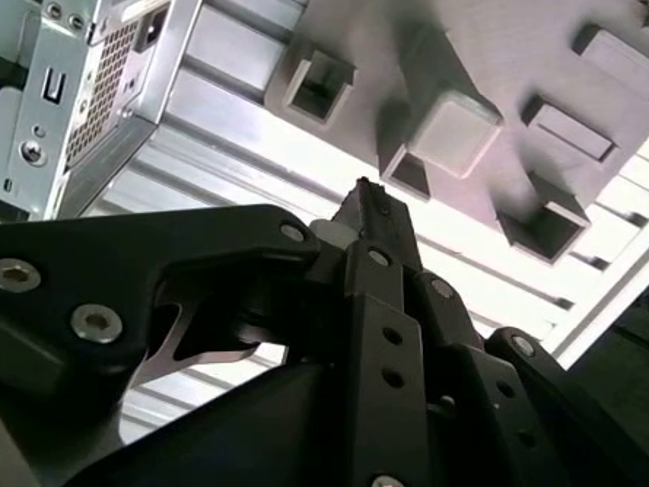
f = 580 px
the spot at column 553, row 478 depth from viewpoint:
0.076 m
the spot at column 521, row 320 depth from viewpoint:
0.436 m
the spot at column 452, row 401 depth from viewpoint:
0.097 m
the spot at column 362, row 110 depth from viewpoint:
0.353 m
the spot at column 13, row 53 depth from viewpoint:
0.193 m
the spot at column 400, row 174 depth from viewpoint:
0.345 m
